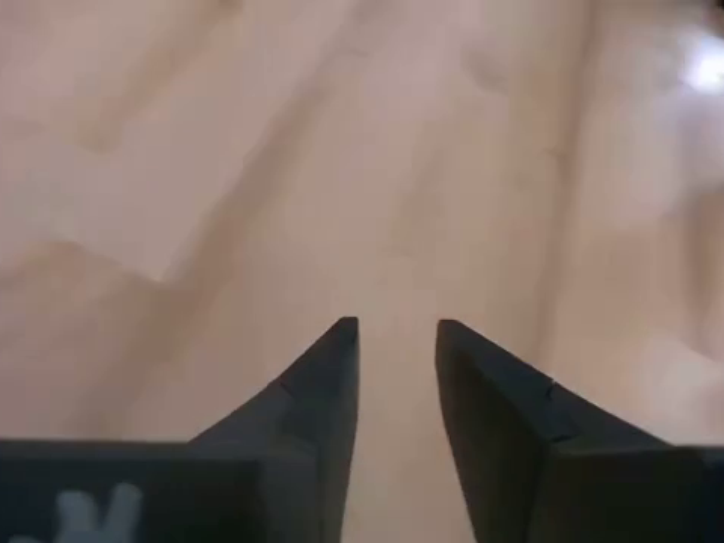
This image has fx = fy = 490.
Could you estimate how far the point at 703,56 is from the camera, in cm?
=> 35 centimeters
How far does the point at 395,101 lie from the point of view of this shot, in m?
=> 0.23 meters
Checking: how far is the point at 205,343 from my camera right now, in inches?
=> 6 inches
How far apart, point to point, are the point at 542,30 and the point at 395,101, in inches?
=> 5 inches
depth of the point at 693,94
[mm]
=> 320 millimeters
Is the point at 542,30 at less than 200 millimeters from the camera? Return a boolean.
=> false
